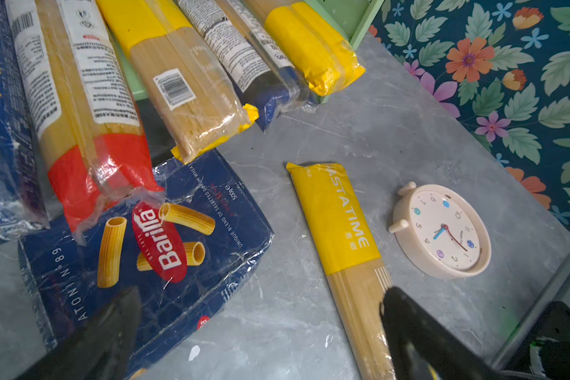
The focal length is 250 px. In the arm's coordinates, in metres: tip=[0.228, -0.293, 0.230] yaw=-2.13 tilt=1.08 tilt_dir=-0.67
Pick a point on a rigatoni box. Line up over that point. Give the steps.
Rigatoni box: at (153, 242)
Where the gripper would land: (221, 330)
Gap right in the image ≈ -0.076 m
Gap up in the image ≈ 0.066 m
Image right, in the arm's axes = (cos(yaw), sin(yaw)) = (cos(-2.13), sin(-2.13)) = (-0.531, -0.848)
Image up, in the arm's axes = (-sin(yaw), cos(yaw)) = (0.848, -0.531)
Move = gap right * image right + gap up * image up = -0.076 * (-0.531, -0.848) + 0.066 * (0.848, -0.531) = (0.096, 0.029) m
Goal = tip + move = (0.228, -0.293) + (0.096, 0.029) = (0.324, -0.264) m
Length of the move = sqrt(0.096^2 + 0.029^2) = 0.100 m
Lined up to begin with (within 0.02 m)? 0.100 >= 0.02, so no
